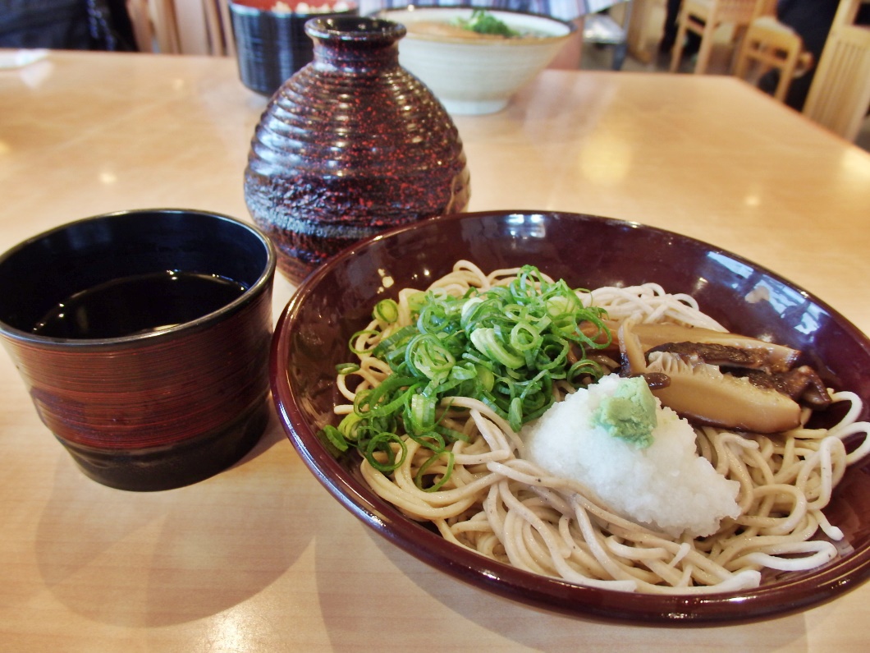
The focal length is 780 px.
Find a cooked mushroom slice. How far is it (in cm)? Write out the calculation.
Position in the image: (718, 337)
Edge pixels: (634, 328), (796, 358)
Size in the image = √((796 - 634)² + (358 - 328)²) = 165 px
Actual size ≈ 5.5 cm
Depth = focal length · actual size / size in the image = 780 · 5.5 / 165 = 26.0 cm
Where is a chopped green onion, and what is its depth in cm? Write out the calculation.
Position in the image: (469, 365)
Edge pixels: (327, 435), (603, 310)
Size in the image = √((603 - 327)² + (435 - 310)²) = 303 px
Actual size ≈ 9.6 cm
Depth = focal length · actual size / size in the image = 780 · 9.6 / 303 = 24.7 cm
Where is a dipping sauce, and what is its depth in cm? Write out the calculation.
Position in the image: (138, 305)
Edge pixels: (33, 328), (244, 286)
Size in the image = √((244 - 33)² + (328 - 286)²) = 215 px
Actual size ≈ 7.0 cm
Depth = focal length · actual size / size in the image = 780 · 7.0 / 215 = 25.4 cm
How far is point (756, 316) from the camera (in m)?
0.275
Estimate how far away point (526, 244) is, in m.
0.303
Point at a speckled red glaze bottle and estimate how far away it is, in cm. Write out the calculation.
Position in the image: (351, 147)
Edge pixels: (289, 278), (404, 27)
Size in the image = √((404 - 289)² + (278 - 27)²) = 276 px
Actual size ≈ 10.1 cm
Depth = focal length · actual size / size in the image = 780 · 10.1 / 276 = 28.5 cm
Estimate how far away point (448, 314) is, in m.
0.261
